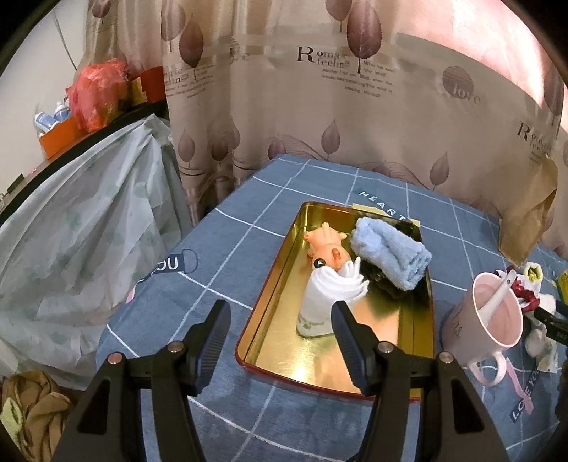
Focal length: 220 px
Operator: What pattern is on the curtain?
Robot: The curtain has a pattern of brown leaves or leaf-shaped trees, along with printed lettering.
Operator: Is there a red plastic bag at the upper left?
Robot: Yes, there is a red plastic bag at the upper left.
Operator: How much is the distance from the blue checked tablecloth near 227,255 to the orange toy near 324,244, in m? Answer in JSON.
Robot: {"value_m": 0.135}
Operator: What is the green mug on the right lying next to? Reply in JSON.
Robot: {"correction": "The mug on the right is pink, not green.", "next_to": "the tray"}
